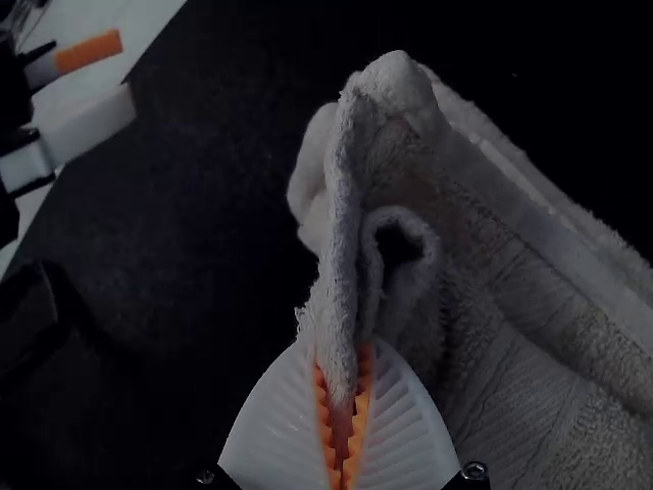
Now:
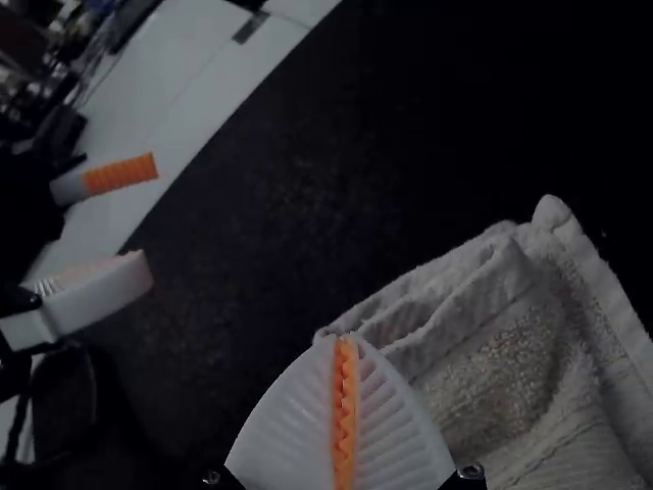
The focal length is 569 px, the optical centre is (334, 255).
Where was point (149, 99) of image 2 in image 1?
[80, 36]
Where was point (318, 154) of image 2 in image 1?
[248, 48]
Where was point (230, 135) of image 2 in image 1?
[162, 48]
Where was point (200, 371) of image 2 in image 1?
[150, 256]
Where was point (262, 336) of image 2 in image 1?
[207, 210]
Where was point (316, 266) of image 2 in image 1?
[254, 140]
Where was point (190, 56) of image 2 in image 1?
out of view
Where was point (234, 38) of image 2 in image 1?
out of view
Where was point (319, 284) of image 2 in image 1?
[258, 154]
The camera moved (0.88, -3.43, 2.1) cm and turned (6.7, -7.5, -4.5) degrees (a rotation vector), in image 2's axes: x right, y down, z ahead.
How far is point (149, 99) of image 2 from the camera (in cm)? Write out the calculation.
In image 1: (80, 36)
Lens distortion: too large to triangulate
Depth by eye ≈ 66.3 cm
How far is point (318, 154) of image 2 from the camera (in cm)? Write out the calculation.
In image 1: (248, 48)
Lens distortion: too large to triangulate
Depth by eye ≈ 33.3 cm
